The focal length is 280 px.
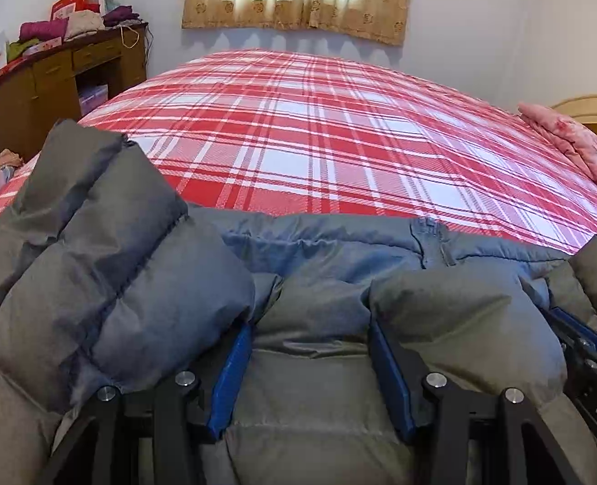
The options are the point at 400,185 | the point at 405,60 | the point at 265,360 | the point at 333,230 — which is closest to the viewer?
the point at 265,360

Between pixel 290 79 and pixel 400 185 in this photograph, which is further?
pixel 290 79

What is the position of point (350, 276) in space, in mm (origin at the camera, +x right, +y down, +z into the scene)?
(24, 15, 125)

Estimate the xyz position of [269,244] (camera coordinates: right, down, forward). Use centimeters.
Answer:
(-1.3, 0.1, 12.9)

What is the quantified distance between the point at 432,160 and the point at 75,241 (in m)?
0.344

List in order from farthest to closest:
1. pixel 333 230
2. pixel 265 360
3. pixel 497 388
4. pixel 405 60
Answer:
pixel 405 60, pixel 333 230, pixel 265 360, pixel 497 388

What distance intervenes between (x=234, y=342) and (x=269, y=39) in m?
1.994

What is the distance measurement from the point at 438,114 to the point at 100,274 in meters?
0.616

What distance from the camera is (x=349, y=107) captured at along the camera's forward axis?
39.9 centimetres

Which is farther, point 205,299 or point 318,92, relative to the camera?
point 318,92

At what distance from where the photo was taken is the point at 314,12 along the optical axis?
1.288 meters

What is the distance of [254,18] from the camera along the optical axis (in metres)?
1.342

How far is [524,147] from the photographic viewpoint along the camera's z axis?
489 millimetres

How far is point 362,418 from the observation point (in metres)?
0.077

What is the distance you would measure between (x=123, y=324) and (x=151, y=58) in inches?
90.36

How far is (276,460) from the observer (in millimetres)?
65

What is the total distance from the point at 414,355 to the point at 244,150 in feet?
0.767

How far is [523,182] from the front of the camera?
12.68 inches

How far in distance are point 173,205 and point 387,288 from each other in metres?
0.093

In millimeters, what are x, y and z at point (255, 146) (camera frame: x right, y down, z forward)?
(-43, -95, 263)

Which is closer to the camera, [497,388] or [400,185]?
[497,388]

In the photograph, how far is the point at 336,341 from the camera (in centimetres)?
10.8

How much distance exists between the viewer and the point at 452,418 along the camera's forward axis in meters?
0.051
